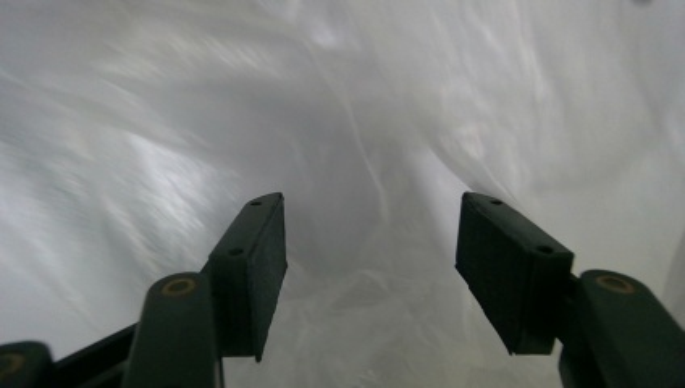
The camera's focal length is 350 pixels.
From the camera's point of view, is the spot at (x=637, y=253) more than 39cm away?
nope

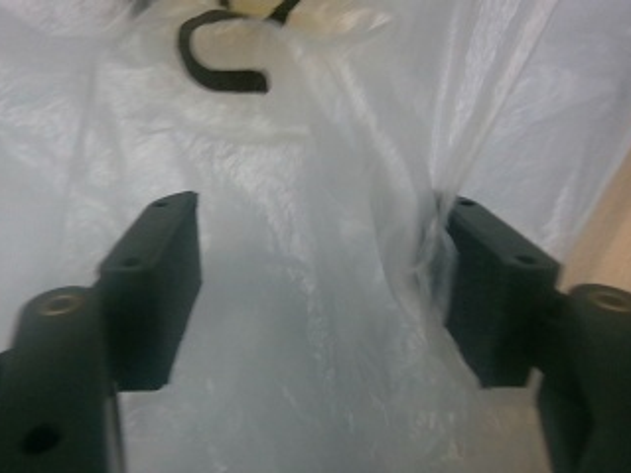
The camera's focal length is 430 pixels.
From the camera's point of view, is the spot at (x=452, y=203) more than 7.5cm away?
yep

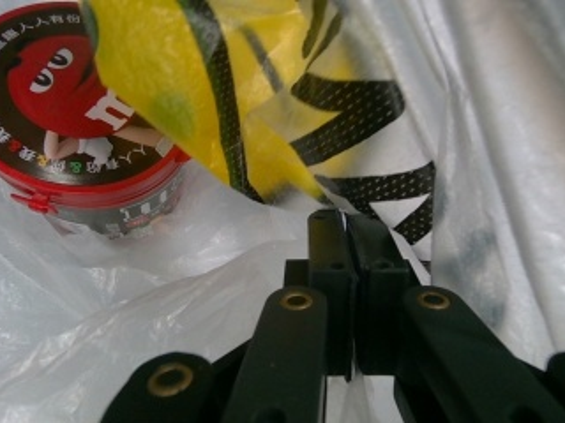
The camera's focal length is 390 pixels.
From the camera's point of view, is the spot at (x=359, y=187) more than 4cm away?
yep

